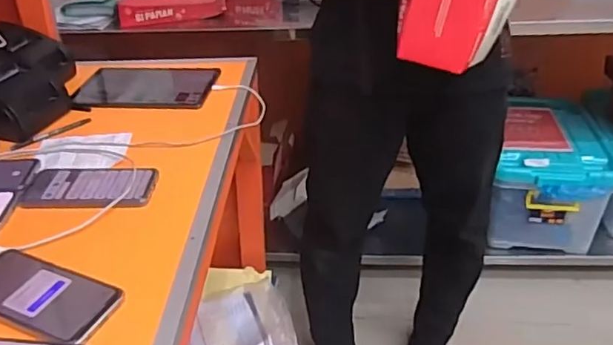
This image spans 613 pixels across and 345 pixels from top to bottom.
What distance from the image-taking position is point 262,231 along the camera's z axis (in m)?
1.341

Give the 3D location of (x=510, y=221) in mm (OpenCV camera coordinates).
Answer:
(574, 136, 1665)

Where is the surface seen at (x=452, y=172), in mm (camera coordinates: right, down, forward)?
(312, -2, 1253)

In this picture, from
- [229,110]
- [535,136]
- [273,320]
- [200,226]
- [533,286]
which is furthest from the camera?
[533,286]

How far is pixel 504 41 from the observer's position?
1.173 meters

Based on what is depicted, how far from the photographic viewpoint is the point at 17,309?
0.549 meters

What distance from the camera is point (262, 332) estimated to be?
1.187 m

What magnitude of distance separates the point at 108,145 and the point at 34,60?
25.8cm

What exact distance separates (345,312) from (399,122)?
0.513m

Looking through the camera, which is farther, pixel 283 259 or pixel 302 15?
pixel 283 259

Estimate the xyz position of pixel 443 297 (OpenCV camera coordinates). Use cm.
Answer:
(33.3, 30.4, 144.0)

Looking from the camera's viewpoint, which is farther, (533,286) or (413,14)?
(533,286)

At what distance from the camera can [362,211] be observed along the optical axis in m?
1.288

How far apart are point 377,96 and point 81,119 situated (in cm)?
56.0

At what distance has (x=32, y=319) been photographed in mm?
541

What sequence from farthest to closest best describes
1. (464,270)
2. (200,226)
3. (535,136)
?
(535,136), (464,270), (200,226)

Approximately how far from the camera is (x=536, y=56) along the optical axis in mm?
1903

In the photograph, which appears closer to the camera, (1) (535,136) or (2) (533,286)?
(1) (535,136)

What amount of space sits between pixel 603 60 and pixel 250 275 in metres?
1.261

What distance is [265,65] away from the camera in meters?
1.904

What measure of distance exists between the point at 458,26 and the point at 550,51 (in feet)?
3.551

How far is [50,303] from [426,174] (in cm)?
90.5

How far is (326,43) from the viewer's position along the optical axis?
1191mm
